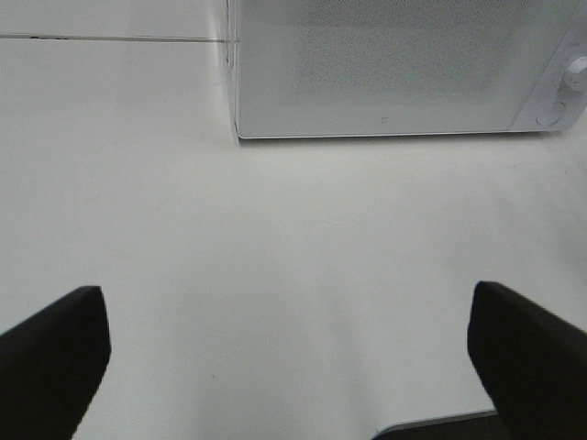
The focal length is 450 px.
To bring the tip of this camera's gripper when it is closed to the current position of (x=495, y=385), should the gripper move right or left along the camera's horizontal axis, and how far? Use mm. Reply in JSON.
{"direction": "right", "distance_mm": 49}

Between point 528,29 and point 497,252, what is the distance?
0.735 ft

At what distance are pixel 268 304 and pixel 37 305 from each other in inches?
7.49

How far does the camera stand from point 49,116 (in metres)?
0.534

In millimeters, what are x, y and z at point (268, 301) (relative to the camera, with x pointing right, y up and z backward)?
(-20, -88, -394)

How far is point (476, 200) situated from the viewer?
49.4cm

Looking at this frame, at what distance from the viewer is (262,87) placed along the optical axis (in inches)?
18.10

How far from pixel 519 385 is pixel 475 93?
0.464 metres

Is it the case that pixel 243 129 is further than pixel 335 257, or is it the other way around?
pixel 243 129

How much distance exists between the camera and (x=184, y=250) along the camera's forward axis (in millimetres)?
423

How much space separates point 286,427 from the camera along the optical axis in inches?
12.91

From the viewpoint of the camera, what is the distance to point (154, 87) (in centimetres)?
58.7

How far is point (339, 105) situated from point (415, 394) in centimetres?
29.3

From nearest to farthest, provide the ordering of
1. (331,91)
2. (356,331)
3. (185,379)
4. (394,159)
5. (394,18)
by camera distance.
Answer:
(185,379) → (356,331) → (394,18) → (331,91) → (394,159)

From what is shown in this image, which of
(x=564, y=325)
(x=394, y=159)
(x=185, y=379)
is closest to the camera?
(x=564, y=325)

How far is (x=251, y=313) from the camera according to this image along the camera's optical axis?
385 mm

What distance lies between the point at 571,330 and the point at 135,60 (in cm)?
63.6

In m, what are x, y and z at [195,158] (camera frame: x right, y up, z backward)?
(-0.107, 0.047, -0.506)

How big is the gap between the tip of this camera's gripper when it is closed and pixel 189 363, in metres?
0.264

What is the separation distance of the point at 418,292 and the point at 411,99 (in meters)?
0.215

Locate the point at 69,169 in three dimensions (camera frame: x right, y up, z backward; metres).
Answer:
(-0.235, 0.033, -0.481)

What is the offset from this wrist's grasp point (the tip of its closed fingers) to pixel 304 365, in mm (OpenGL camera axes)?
(10, -99, -238)

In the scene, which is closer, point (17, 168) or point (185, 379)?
point (185, 379)

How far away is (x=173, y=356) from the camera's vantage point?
357 millimetres

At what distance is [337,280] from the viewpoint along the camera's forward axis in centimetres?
41.3

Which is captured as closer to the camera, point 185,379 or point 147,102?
point 185,379

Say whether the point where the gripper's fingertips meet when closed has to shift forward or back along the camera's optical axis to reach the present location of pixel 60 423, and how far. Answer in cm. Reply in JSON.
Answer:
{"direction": "back", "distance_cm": 2.3}
